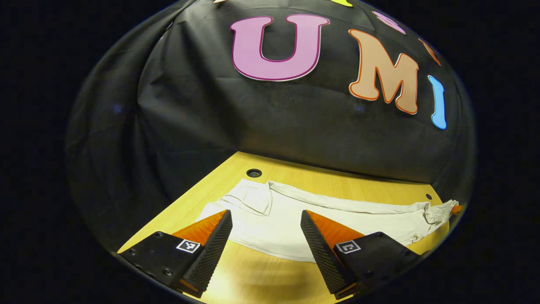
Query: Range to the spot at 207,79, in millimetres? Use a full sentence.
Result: The spot at 207,79 sits 396 millimetres from the camera.
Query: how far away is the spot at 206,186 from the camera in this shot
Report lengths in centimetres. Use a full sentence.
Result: In camera coordinates, the spot at 206,186 has a depth of 38.3 centimetres.
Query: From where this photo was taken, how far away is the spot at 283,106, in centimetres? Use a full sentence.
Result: The camera is separated from the spot at 283,106 by 39.9 centimetres.
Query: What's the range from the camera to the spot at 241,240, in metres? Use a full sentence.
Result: Along the camera's viewing axis, the spot at 241,240 is 0.231 metres out.
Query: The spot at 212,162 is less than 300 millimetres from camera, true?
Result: no
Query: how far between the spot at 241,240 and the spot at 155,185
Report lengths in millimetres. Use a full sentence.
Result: The distance from the spot at 241,240 to the spot at 155,185 is 633 millimetres.
